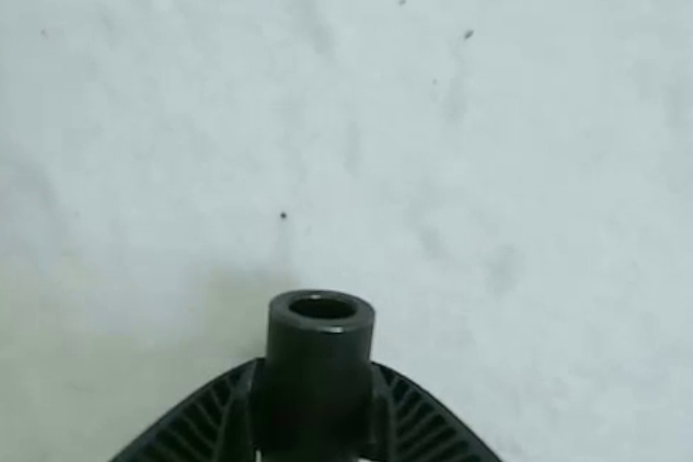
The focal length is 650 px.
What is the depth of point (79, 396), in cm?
13.6
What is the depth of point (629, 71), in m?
0.130
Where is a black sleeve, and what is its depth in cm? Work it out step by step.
Pixel: (317, 397)
Edges: (252, 398), (384, 398)
Span in pixels = 384 - 252 = 132 px
Real span ≈ 2.5 cm
Depth = focal length · real span / span in pixels = 650 · 2.5 / 132 = 12.3 cm
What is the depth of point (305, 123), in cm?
13.0
